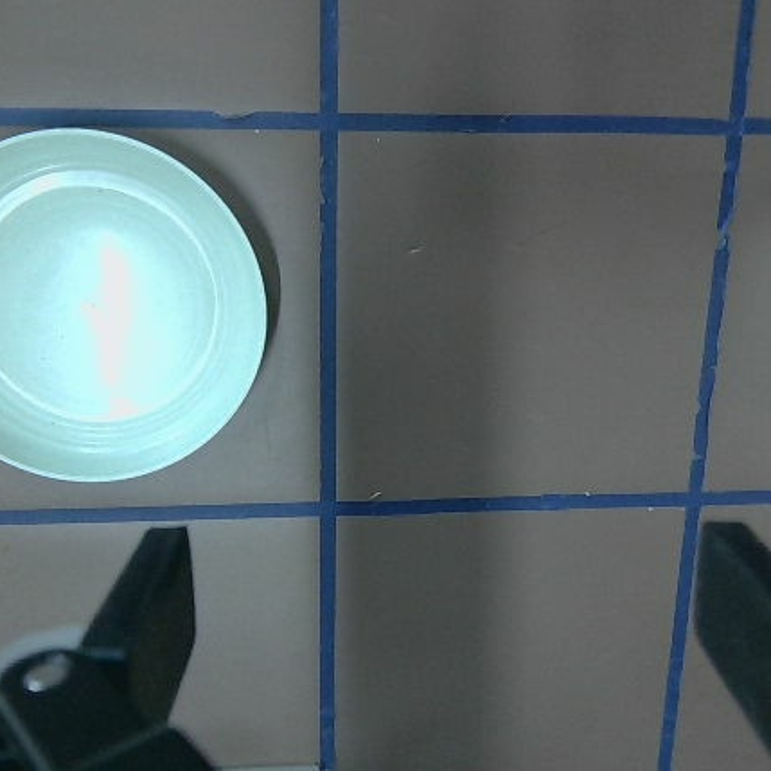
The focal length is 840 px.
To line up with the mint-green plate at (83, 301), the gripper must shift left.
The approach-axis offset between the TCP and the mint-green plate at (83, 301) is 319 mm.
